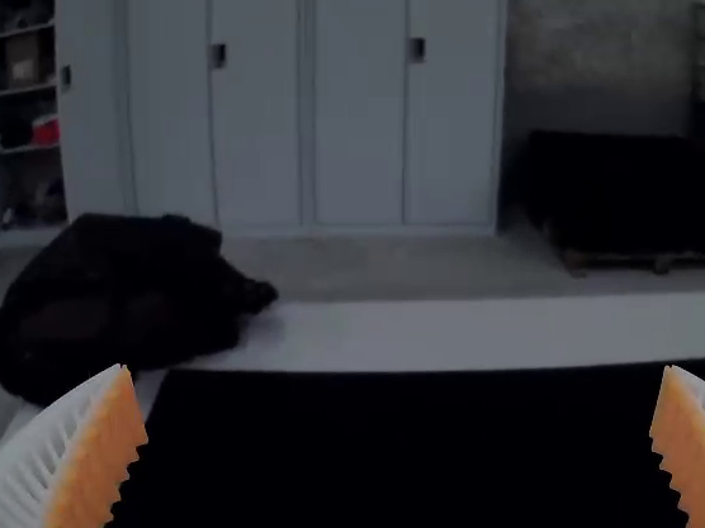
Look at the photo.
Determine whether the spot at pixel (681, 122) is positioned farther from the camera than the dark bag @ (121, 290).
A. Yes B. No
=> A
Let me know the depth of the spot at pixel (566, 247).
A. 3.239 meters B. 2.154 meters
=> A
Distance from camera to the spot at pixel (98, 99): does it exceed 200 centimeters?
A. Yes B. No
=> A
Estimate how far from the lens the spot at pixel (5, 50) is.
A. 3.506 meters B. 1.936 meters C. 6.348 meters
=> A
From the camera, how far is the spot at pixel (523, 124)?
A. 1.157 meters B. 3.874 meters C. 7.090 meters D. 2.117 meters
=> B
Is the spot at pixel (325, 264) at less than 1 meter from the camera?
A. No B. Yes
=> A
